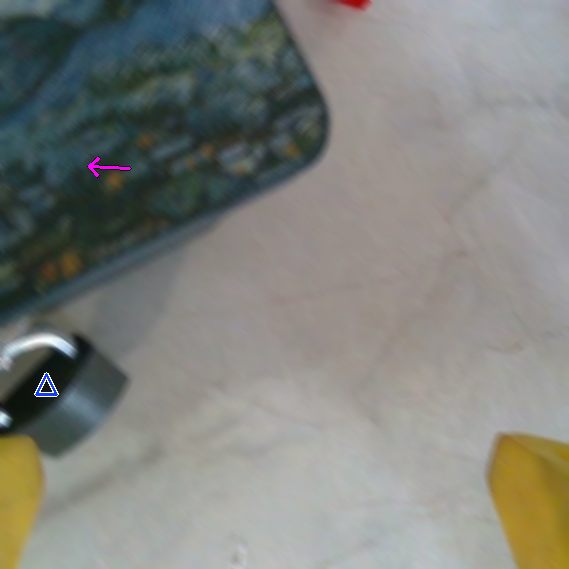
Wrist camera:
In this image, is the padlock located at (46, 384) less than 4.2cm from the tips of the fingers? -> no
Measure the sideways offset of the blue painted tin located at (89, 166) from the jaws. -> 3.1cm to the left
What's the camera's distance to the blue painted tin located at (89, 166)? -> approx. 8.3cm
